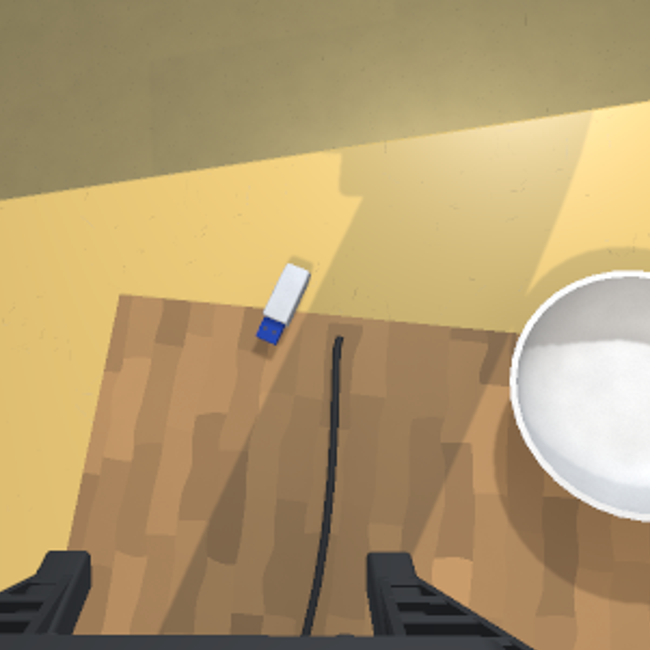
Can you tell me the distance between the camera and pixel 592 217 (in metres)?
0.415

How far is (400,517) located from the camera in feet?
1.280

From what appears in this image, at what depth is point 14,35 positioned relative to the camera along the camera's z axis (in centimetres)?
151.4

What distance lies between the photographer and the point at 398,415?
15.80 inches

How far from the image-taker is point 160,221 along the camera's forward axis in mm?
442

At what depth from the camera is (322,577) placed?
1.264 feet

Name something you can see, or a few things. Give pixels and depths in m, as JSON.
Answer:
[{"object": "bowl", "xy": [644, 396], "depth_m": 0.387}, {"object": "plug", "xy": [283, 303], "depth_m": 0.411}]

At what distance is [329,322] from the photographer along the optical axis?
16.40 inches
